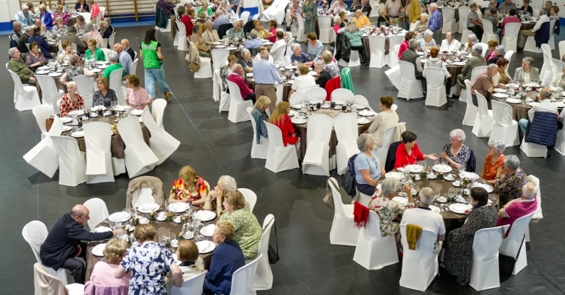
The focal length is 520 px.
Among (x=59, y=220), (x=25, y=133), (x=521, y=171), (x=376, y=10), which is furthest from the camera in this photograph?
(x=376, y=10)

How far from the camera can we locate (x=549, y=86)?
879 centimetres

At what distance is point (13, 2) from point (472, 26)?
14869 millimetres

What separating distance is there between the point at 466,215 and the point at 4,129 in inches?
322

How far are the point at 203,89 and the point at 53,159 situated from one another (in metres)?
4.57

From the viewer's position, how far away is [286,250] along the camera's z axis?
19.4 feet

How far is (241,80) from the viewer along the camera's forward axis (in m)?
9.19

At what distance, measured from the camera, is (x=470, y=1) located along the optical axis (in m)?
16.7

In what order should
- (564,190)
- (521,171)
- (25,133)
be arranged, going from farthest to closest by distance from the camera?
(25,133) > (564,190) > (521,171)

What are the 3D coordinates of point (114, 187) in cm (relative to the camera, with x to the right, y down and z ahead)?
(-240, 57, 743)

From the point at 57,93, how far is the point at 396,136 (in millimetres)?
6521

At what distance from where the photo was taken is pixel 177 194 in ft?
19.2

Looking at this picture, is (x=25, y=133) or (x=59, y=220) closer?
(x=59, y=220)

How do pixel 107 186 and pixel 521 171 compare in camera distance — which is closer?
pixel 521 171

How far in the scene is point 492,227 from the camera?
5.04 metres

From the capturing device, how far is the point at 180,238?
4.88 meters

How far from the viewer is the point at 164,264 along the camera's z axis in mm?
4105

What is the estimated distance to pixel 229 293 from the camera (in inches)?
175

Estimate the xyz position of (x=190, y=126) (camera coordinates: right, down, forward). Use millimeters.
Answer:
(-1694, -378, 9547)

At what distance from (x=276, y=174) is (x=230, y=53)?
16.1ft

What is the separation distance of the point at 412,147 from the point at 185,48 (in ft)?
32.6

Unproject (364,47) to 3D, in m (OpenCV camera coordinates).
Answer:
(2.08, -2.51, 13.10)

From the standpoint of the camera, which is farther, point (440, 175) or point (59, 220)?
point (440, 175)
